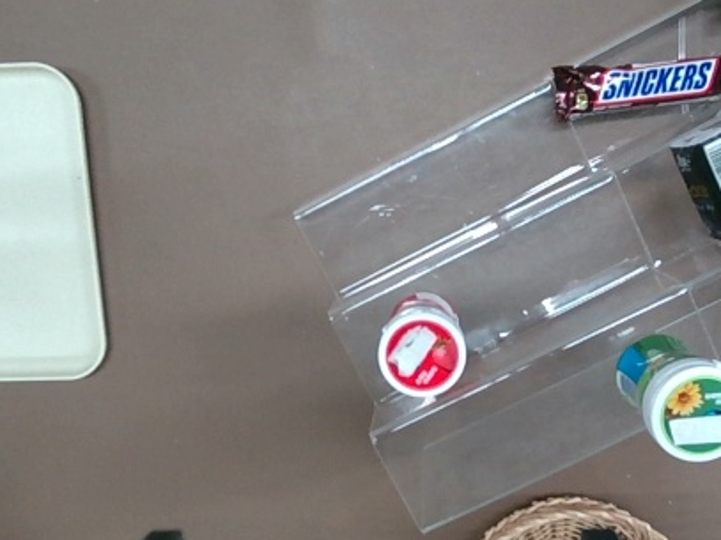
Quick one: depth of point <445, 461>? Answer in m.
0.525m

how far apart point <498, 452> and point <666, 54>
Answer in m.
0.331m

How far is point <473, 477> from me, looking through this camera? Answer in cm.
50.8cm

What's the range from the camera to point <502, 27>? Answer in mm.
541mm

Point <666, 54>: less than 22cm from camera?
no

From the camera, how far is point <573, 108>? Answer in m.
0.512m

